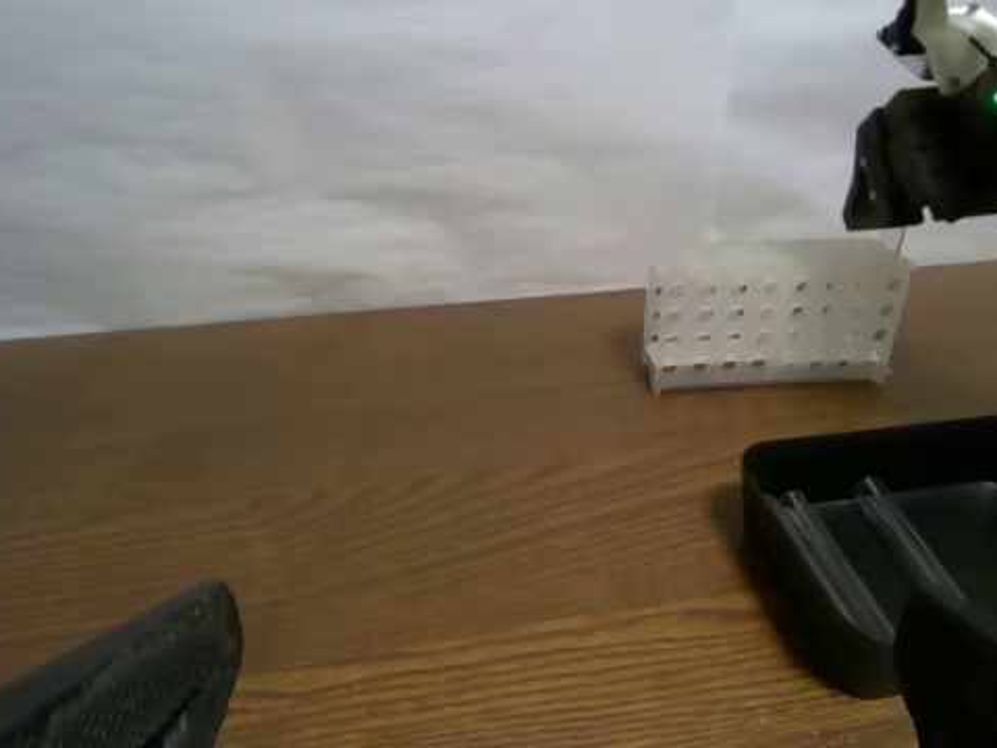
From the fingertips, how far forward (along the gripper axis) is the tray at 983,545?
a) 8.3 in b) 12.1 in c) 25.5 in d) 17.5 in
a
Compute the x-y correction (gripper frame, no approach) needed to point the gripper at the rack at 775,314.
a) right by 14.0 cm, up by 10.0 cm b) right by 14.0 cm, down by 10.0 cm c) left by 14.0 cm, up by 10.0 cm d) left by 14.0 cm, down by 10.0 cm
b
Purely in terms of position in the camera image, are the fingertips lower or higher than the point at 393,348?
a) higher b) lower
b
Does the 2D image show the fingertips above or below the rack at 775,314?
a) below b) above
a
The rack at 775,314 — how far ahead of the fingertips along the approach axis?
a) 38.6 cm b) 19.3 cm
a
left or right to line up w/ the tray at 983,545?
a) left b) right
b
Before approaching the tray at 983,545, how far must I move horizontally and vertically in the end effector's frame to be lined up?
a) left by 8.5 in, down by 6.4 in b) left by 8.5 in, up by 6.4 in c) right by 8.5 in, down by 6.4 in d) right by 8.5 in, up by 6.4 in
c
